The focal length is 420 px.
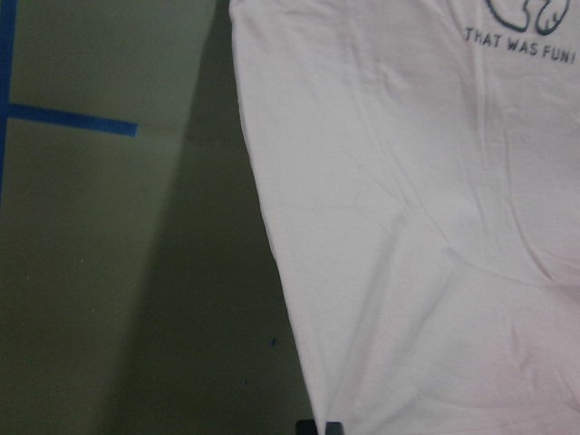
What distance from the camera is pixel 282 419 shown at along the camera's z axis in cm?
37.0

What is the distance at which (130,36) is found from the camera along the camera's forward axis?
300 millimetres

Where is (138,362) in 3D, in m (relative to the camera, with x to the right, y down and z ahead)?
(-0.123, 0.115, 0.340)

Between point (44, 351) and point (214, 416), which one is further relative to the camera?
point (214, 416)

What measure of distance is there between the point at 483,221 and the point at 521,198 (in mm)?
44

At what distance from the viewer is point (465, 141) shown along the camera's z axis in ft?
1.10

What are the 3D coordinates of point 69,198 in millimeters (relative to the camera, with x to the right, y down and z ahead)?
(-162, -15, 309)

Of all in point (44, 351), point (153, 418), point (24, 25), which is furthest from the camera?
point (153, 418)

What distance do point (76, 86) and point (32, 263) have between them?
5.27 inches

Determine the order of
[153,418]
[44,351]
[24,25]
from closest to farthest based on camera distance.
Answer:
[24,25]
[44,351]
[153,418]

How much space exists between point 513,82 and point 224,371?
13.22 inches

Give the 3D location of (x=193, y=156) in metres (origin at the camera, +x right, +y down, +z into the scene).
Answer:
(-0.073, -0.048, 0.320)

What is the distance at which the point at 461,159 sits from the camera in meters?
0.33

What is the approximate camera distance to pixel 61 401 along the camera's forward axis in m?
0.33

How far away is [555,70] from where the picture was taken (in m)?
0.35

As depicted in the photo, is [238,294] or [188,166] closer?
[188,166]

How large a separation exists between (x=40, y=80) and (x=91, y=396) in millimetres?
244

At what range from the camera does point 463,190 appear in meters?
0.33

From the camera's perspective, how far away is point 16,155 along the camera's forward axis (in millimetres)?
298

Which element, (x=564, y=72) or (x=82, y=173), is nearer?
(x=82, y=173)

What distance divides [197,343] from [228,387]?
48mm

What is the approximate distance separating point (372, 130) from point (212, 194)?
0.428 feet

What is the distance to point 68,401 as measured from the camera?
335mm
